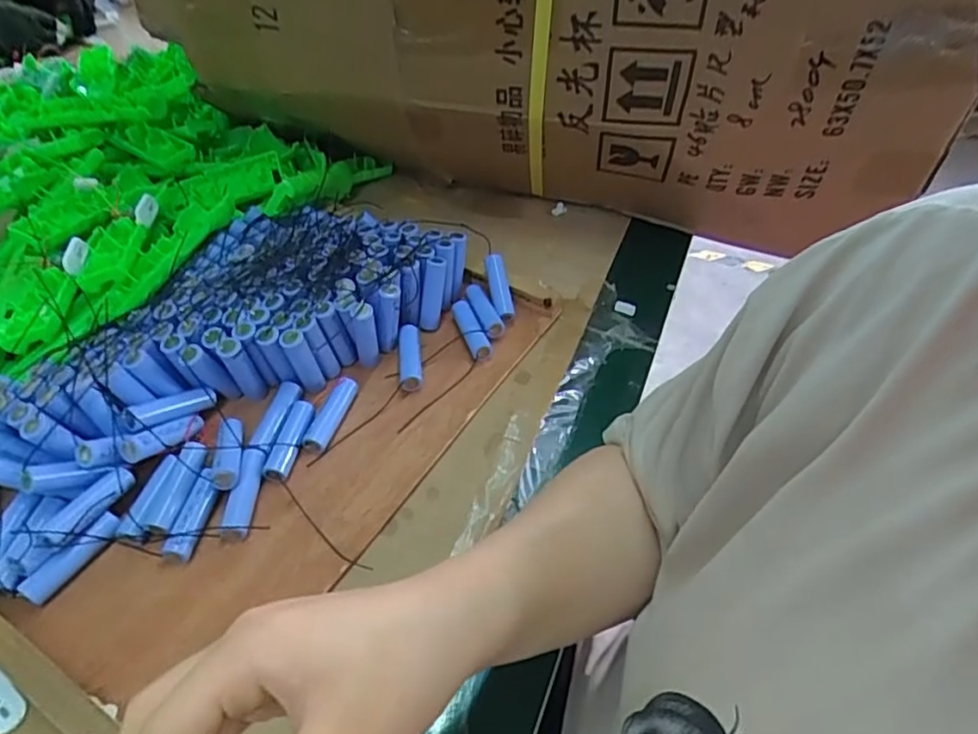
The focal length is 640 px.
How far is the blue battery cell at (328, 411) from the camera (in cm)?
50.3
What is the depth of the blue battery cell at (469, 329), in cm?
57.9
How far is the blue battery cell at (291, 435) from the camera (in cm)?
48.5
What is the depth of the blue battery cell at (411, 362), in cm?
54.2
